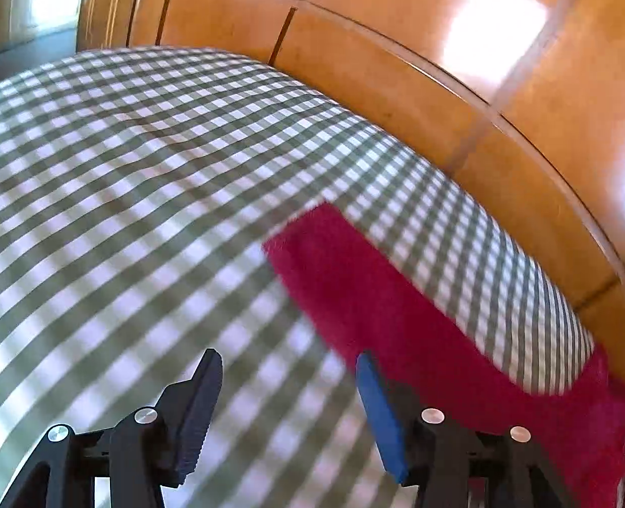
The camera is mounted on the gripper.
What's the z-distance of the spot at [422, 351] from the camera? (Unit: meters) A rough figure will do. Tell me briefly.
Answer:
The z-distance from the camera to the spot at [422, 351] is 0.22 m.
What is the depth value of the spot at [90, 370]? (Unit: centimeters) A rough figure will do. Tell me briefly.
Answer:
From the lens, the spot at [90, 370] is about 12 cm away.
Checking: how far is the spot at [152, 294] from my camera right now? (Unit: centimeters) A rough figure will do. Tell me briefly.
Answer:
The range from the camera to the spot at [152, 294] is 16 cm.
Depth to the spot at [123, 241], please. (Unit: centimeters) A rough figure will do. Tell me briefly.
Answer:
The range from the camera to the spot at [123, 241] is 17 cm.
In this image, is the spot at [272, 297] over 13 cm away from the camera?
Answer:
Yes.
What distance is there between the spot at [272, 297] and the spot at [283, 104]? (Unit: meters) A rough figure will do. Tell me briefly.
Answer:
The spot at [272, 297] and the spot at [283, 104] sit about 0.29 m from each other.
